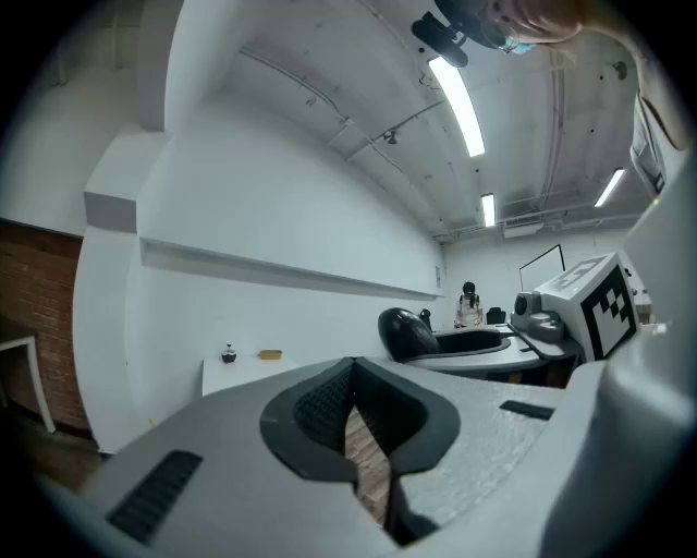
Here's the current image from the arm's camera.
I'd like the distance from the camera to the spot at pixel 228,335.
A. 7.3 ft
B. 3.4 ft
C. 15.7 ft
B

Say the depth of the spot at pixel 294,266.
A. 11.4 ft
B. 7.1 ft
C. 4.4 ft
C

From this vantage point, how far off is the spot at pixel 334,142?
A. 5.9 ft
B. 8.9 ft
A

